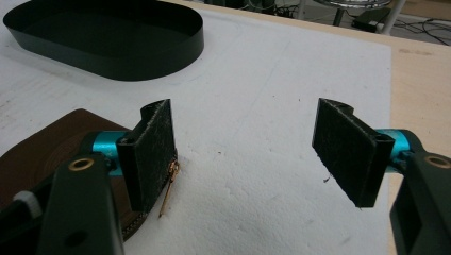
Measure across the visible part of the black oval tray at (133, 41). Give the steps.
True span ≈ 24.4 cm
Edge pixels: (17, 40), (202, 40)
Span in the image = 202 − 17 = 185 px
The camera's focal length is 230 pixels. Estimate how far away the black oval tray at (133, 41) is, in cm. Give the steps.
Depth = focal length × true span ÷ span in the image = 230 × 24.4 ÷ 185 = 30.3 cm
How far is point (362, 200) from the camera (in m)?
0.08
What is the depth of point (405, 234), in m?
0.07
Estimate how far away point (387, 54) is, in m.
0.29
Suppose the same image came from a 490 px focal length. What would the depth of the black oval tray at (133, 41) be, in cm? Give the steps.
Depth = focal length × true span ÷ span in the image = 490 × 24.4 ÷ 185 = 64.6 cm
